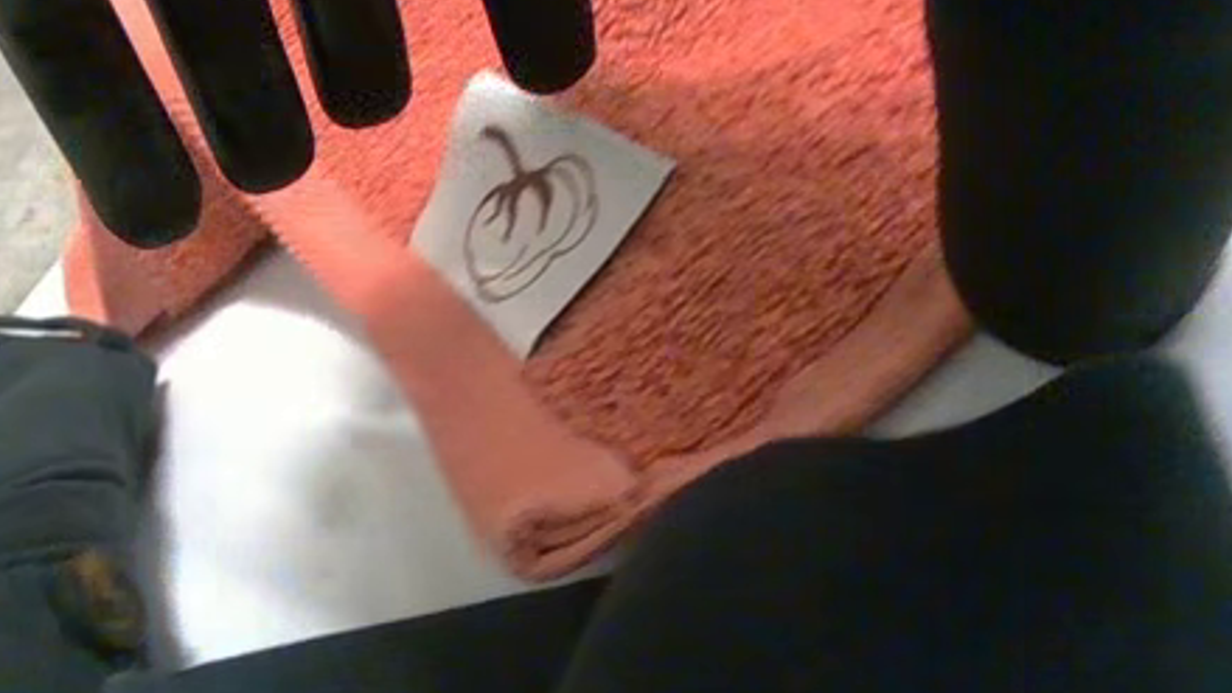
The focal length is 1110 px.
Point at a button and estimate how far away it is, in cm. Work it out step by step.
Location: (96, 601)
Edges: (68, 559), (130, 653)
Apparent size = sqrt((130 - 68)^2 + (653 - 559)^2) = 113 px
Real size ≈ 1.6 cm
Depth = focal length * real size / apparent size = 1110 * 1.6 / 113 = 15.7 cm
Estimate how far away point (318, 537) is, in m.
0.168
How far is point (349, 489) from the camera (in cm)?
17.0
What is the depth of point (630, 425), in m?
0.136
